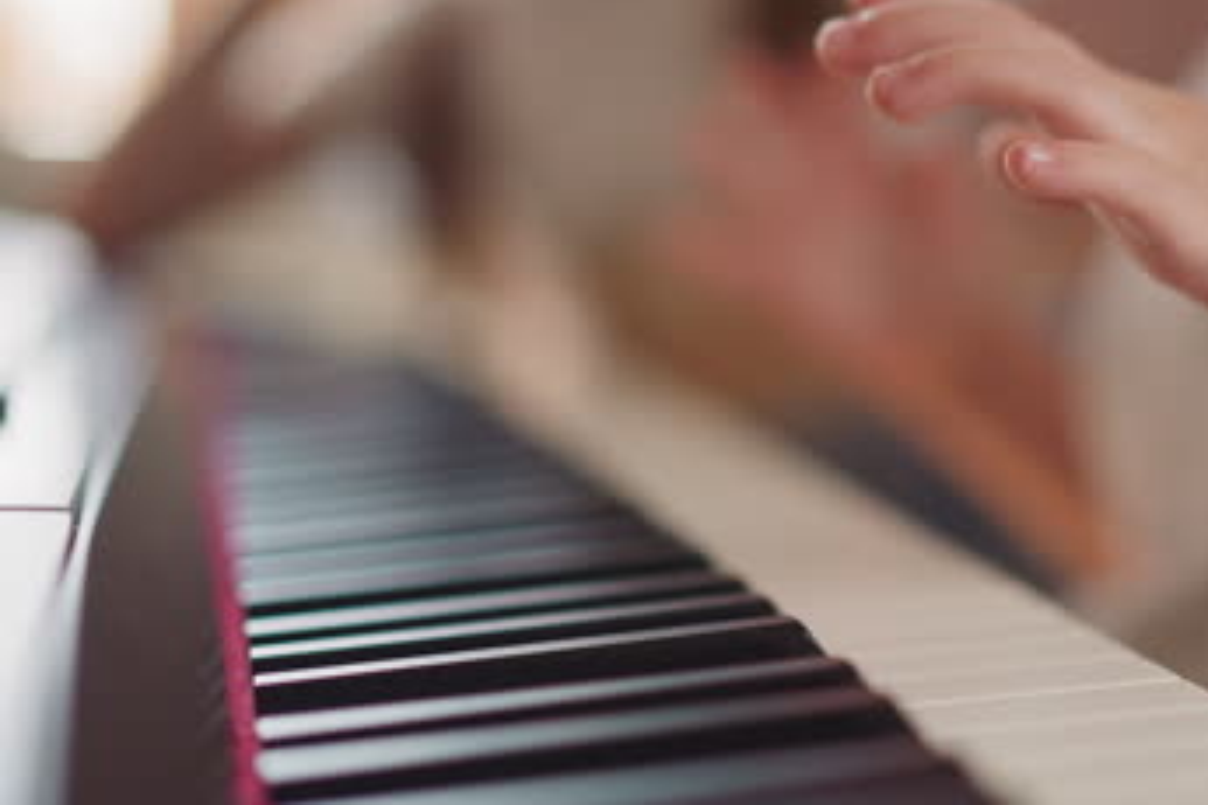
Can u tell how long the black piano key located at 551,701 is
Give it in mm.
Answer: Roughly 90 mm.
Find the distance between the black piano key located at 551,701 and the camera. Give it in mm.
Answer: The camera is 487 mm from the black piano key located at 551,701.
